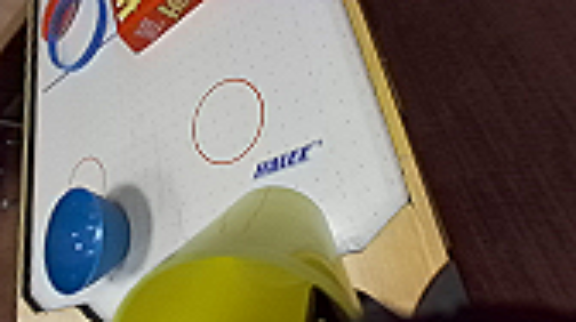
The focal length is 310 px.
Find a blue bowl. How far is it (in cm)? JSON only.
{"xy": [80, 241], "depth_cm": 51.9}
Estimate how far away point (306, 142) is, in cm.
35.7
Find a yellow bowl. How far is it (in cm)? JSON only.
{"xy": [241, 275], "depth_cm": 15.4}
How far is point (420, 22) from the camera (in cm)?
108.1
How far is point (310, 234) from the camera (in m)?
0.16
